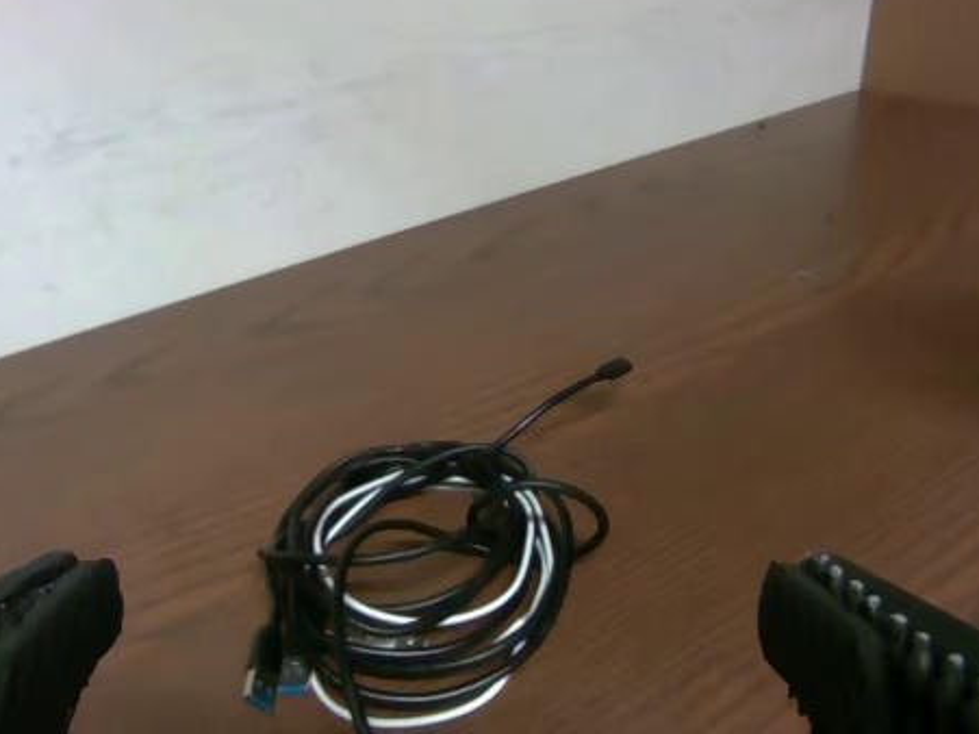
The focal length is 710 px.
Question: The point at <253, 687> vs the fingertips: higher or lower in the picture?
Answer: In the picture, the point at <253, 687> appears lower than the fingertips.

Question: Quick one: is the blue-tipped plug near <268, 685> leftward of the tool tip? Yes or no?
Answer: Yes

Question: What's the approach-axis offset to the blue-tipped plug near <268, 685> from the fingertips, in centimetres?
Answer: It's 11.8 centimetres.

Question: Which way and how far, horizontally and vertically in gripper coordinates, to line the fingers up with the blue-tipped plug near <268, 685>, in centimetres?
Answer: Move the gripper 6.8 centimetres to the left and 16.9 centimetres down.

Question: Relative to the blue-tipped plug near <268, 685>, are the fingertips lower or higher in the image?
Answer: The fingertips are higher in the image.

